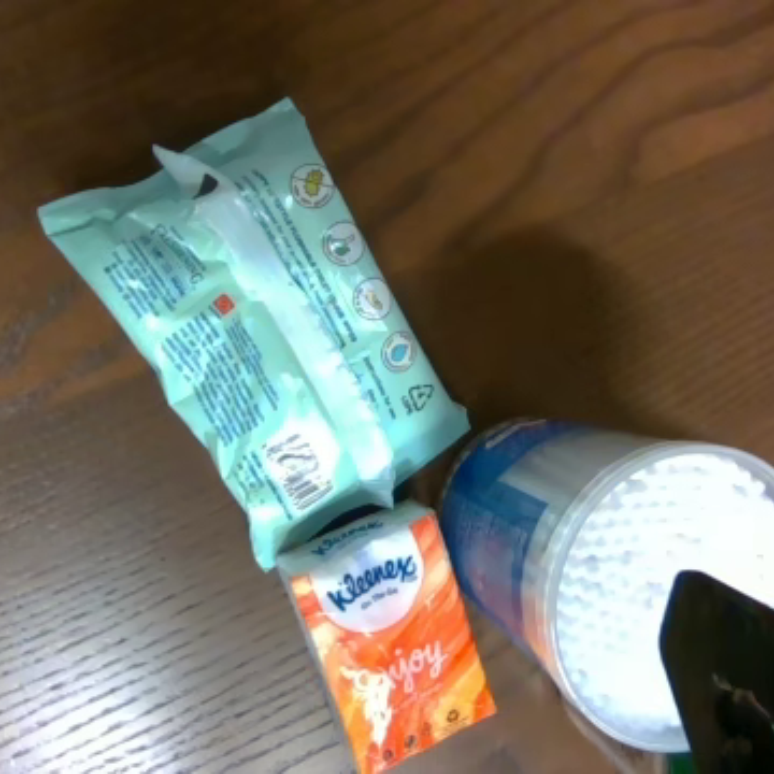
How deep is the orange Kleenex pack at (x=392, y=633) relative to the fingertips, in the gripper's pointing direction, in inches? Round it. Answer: 4
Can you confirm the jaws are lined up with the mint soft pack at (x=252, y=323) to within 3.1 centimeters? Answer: yes
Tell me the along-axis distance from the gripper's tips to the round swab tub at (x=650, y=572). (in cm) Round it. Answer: 7
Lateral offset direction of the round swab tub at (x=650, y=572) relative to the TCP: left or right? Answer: right
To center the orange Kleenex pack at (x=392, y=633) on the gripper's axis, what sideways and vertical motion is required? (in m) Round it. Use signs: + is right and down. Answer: (0.03, 0.09)
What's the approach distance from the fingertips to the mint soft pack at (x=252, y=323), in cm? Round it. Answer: 12
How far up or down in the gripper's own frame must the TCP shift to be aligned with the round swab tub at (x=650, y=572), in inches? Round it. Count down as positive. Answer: 2
